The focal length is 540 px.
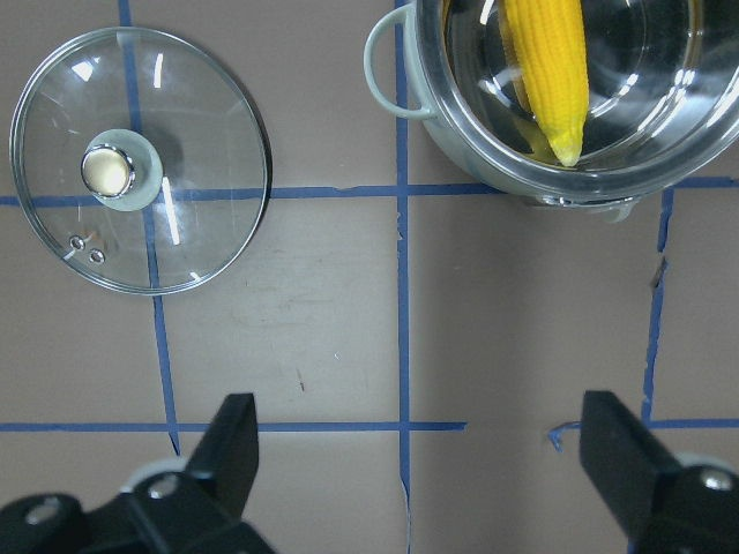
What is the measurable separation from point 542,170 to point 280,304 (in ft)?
0.907

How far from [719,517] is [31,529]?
0.113 meters

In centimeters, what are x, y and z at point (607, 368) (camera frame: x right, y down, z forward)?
(22.1, 9.0, 52.1)

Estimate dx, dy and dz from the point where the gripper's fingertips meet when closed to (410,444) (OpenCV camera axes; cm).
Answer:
(2.0, 13.3, 38.6)

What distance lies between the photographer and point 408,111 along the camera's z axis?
35.8cm

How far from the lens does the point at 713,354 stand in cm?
51.4

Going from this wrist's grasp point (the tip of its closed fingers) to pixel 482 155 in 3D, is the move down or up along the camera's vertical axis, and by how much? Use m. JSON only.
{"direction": "up", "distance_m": 0.117}

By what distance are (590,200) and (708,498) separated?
29.4 cm

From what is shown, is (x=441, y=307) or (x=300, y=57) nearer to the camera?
(x=300, y=57)

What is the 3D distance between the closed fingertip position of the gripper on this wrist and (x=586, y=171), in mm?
262

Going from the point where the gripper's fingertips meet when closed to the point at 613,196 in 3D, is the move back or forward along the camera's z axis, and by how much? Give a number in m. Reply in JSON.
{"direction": "forward", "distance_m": 0.200}

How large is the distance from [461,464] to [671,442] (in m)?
0.209

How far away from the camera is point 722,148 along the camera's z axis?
1.138ft

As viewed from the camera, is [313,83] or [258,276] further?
[258,276]

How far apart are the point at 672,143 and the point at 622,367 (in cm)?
23.5

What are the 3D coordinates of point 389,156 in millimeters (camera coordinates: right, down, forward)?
(10, -107, 484)

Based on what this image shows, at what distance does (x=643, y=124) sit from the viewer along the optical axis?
0.410 metres

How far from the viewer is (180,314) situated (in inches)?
20.63

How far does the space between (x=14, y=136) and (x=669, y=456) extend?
56.3 centimetres

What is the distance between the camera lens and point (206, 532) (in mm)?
81

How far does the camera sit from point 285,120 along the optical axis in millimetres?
481

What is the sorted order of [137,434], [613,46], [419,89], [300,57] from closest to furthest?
1. [419,89]
2. [613,46]
3. [300,57]
4. [137,434]

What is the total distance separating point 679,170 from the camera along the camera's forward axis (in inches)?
14.01

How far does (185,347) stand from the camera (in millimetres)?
531

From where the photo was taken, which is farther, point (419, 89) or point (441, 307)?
point (441, 307)

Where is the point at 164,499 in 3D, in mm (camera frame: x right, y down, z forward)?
(-38, 40, 95)

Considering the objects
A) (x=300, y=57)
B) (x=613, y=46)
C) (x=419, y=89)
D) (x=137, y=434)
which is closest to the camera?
(x=419, y=89)
